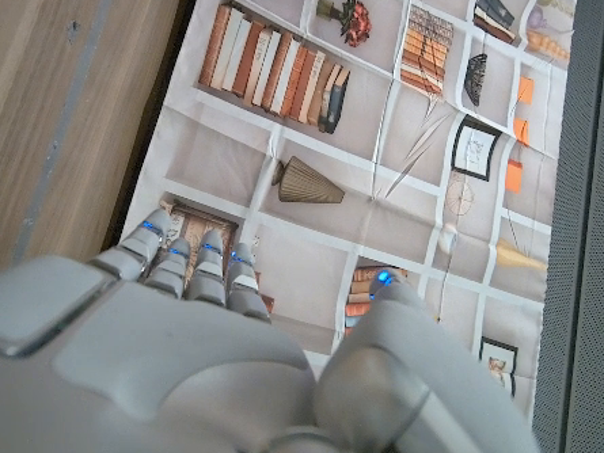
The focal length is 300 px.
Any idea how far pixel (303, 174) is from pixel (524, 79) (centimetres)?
Best guess: 57.3 cm.
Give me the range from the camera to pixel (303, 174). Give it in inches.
Around 21.0 in.
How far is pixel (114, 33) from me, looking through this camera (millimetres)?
Approximately 283 mm.
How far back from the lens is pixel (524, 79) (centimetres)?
Roughly 74.0 cm.
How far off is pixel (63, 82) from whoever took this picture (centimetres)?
I'd estimate 21.9 cm.
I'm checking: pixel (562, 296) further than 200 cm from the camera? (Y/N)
N
